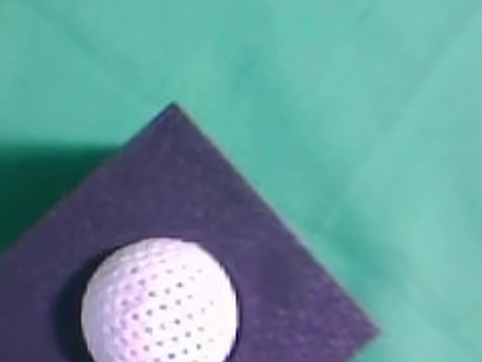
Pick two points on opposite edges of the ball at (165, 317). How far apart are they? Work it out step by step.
Actual size ≈ 4.1 cm
Edge pixels: (82, 317), (238, 317)
Size in pixels = 238 - 82 = 156 px
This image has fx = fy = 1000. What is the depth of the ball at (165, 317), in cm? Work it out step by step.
Distance = focal length · actual size / size in pixels = 1000 · 4.1 / 156 = 26.3 cm
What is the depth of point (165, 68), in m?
0.356
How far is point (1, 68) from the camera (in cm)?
36.0
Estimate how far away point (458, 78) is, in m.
0.350
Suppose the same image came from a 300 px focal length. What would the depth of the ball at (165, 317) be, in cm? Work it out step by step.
Distance = focal length · actual size / size in pixels = 300 · 4.1 / 156 = 7.9 cm
